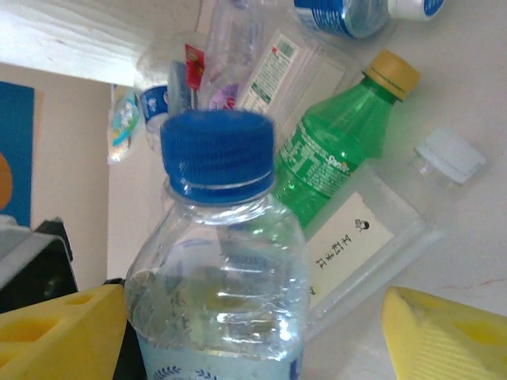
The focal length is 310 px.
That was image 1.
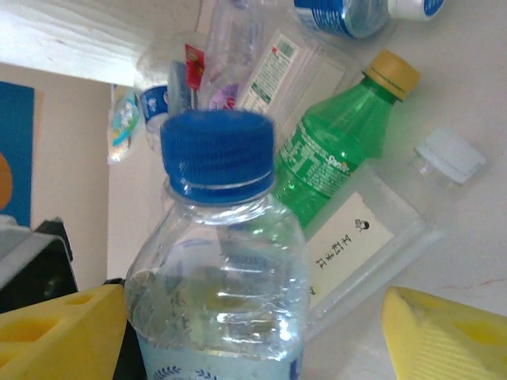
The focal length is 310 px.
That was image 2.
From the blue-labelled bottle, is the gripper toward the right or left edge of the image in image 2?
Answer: Left
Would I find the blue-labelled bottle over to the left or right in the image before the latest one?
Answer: Right
